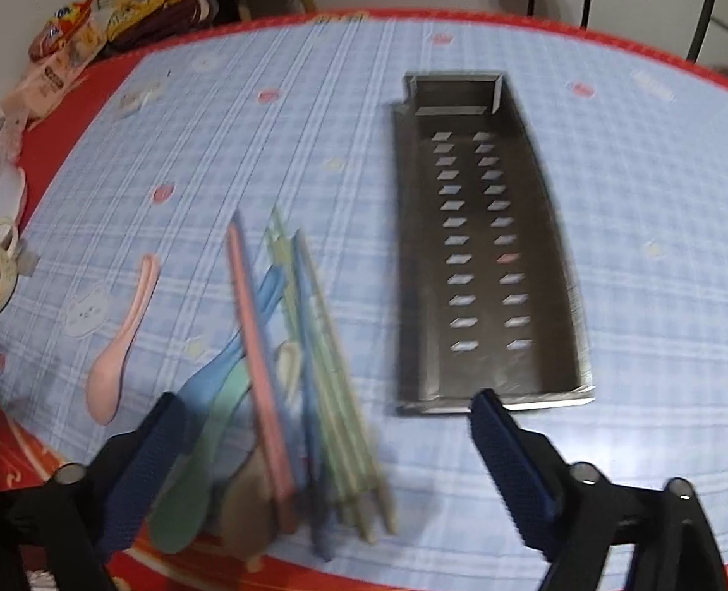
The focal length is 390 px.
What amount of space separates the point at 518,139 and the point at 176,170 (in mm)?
325

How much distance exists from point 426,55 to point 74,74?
2.296 feet

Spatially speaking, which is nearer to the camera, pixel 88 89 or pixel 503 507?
pixel 503 507

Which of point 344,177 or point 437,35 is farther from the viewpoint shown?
point 437,35

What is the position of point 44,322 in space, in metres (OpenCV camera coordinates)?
(-0.319, 0.030, 0.294)

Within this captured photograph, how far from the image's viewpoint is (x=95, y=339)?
0.912 feet

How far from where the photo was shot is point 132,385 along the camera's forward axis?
0.257m

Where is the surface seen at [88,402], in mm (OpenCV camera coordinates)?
(-219, 89, 247)

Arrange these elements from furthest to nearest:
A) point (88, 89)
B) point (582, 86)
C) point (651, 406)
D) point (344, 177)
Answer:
point (88, 89), point (582, 86), point (344, 177), point (651, 406)

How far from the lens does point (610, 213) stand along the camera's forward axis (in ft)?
0.892

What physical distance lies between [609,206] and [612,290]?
0.262 feet

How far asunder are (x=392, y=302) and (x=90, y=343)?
10.20 inches

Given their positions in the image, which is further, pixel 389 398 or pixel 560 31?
pixel 560 31

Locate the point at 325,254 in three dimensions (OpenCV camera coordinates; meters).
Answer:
(-0.029, -0.031, 0.285)

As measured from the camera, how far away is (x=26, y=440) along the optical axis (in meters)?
0.241

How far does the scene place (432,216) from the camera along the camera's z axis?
288 mm

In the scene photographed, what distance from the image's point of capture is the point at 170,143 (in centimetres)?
37.4

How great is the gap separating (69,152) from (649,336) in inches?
27.69

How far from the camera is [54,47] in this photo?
460mm

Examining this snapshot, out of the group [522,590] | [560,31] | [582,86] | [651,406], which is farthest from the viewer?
[560,31]

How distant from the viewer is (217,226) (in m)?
0.310

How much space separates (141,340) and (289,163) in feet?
0.655

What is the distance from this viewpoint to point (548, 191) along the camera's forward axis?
0.238 meters
